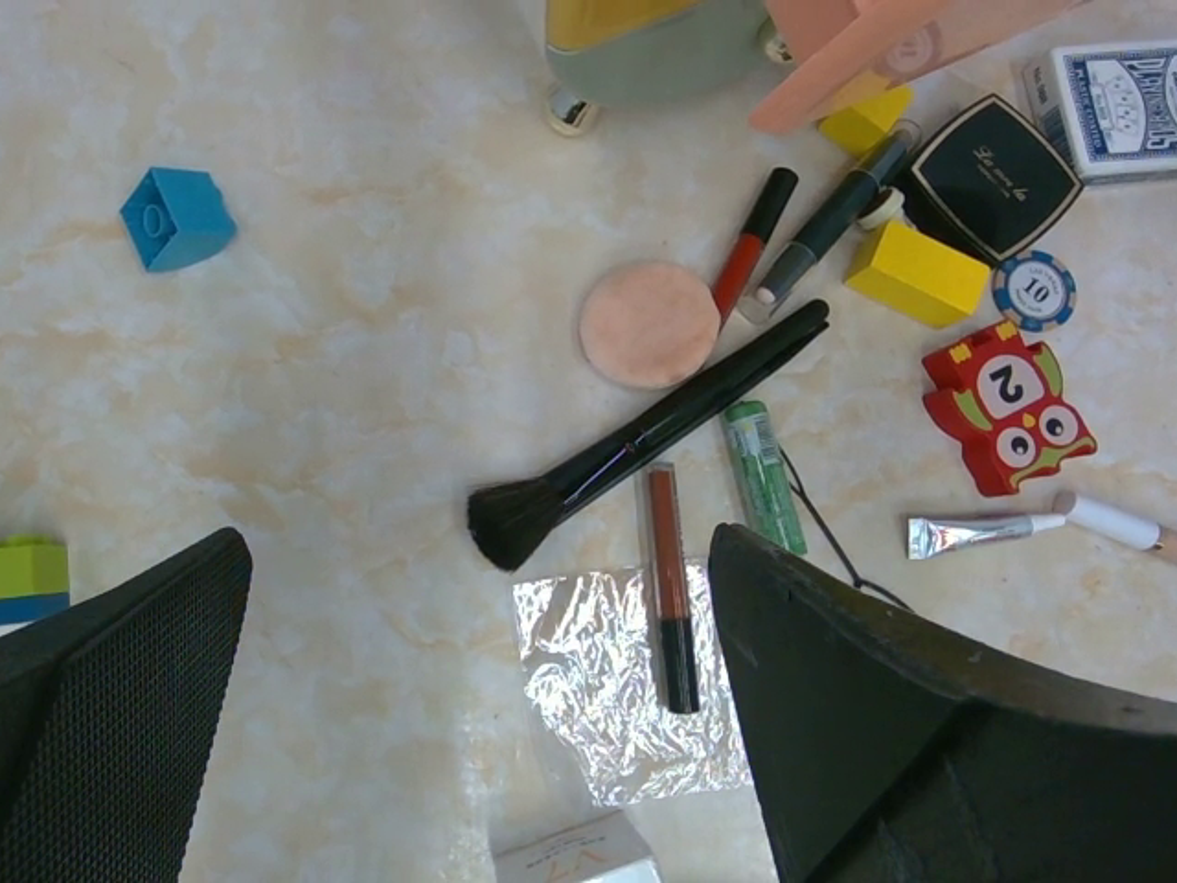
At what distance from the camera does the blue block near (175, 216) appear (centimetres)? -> Around 32.1 cm
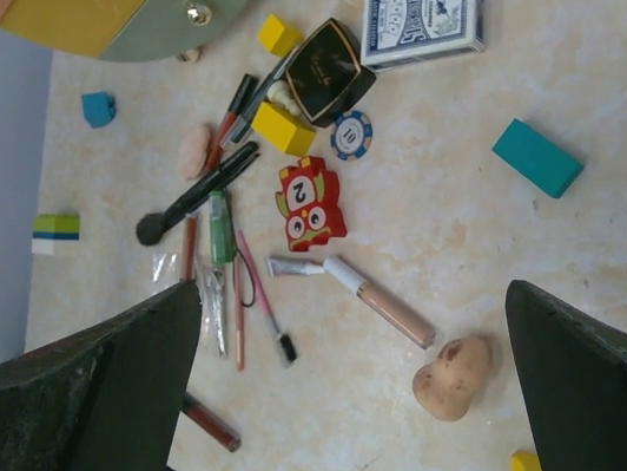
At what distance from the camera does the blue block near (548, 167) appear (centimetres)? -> Around 30.3 cm
